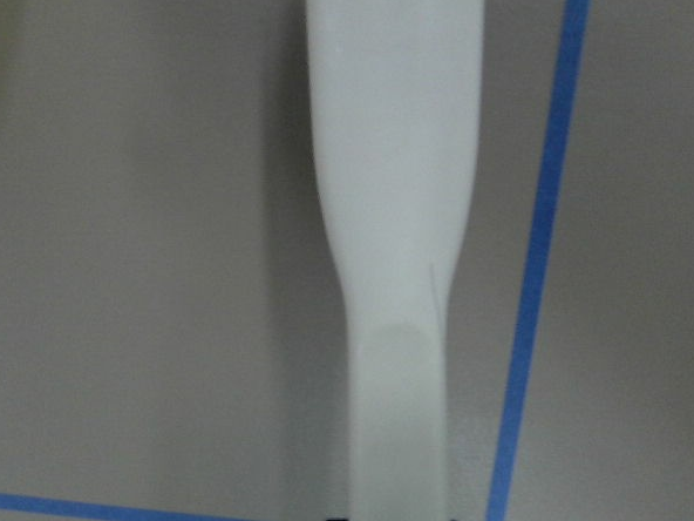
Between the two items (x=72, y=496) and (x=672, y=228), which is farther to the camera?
(x=72, y=496)

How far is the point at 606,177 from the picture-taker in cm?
24.4

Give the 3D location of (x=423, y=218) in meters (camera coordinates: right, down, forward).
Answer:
(0.022, -0.012, 0.153)

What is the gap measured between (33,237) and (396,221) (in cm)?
20.1

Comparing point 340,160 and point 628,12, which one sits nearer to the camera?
point 340,160

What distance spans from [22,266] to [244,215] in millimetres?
115

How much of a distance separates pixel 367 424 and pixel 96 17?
20.9 cm

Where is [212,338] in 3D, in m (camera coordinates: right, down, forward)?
(-0.067, 0.039, 0.271)

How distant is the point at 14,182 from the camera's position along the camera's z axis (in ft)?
0.845

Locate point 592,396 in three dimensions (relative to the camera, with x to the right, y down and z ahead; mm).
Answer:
(122, 67, 270)

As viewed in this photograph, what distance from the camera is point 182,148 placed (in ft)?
0.817

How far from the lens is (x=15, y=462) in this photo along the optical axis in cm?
29.5

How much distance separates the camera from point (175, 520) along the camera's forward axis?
11.74 inches

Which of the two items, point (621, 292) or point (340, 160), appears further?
point (621, 292)

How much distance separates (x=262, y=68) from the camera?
238 mm

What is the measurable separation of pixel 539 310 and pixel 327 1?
0.176 m

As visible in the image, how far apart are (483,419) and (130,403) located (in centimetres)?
18.2

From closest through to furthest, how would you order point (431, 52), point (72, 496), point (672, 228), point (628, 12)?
point (431, 52)
point (628, 12)
point (672, 228)
point (72, 496)

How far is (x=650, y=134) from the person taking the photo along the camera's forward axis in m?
0.238

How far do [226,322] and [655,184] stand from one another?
210mm

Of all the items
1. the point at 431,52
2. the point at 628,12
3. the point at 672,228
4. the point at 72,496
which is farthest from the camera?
the point at 72,496

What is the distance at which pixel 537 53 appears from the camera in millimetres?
233

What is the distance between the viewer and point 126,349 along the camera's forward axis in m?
0.275
